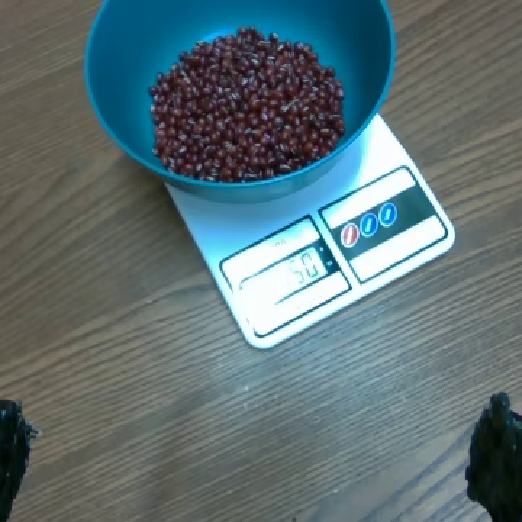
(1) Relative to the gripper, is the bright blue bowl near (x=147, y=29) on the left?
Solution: Yes.
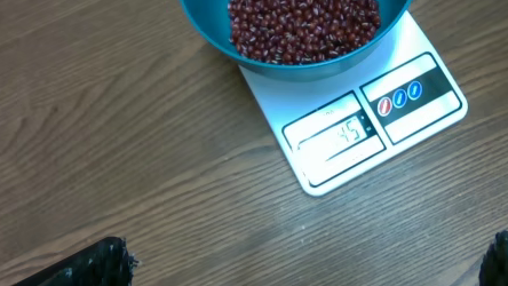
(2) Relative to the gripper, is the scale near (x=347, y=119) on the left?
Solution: No.
